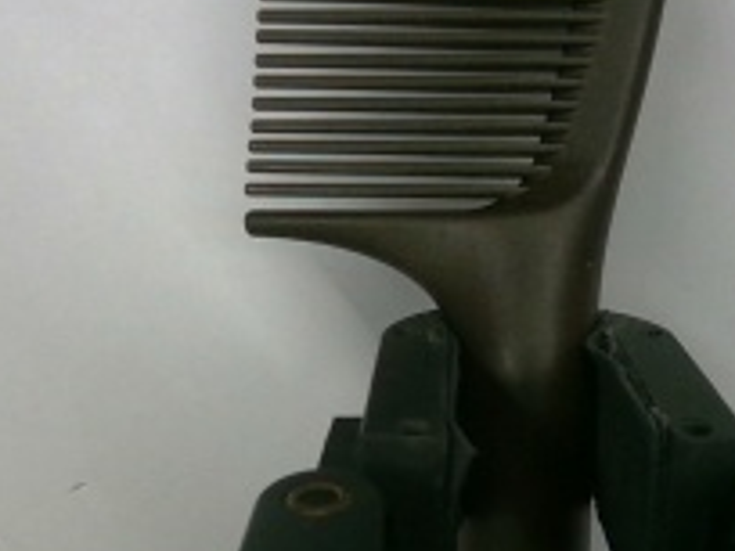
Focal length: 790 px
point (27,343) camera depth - 12.9 centimeters.
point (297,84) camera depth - 10.2 centimeters.
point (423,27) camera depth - 9.9 centimeters.
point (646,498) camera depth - 7.1 centimeters.
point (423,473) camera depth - 7.1 centimeters.
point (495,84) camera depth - 9.6 centimeters.
